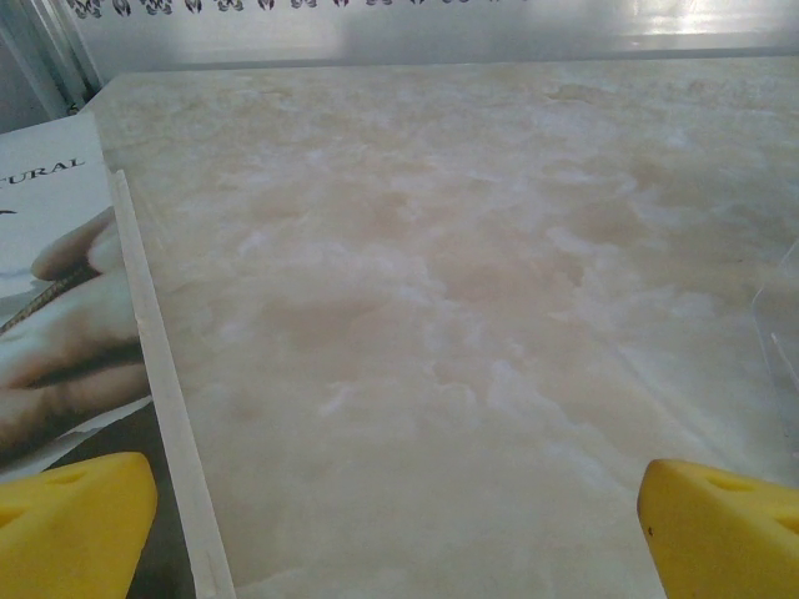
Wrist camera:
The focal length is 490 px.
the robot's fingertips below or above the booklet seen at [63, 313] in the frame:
below
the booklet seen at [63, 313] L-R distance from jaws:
left by 112 millimeters
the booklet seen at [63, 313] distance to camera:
164 millimeters
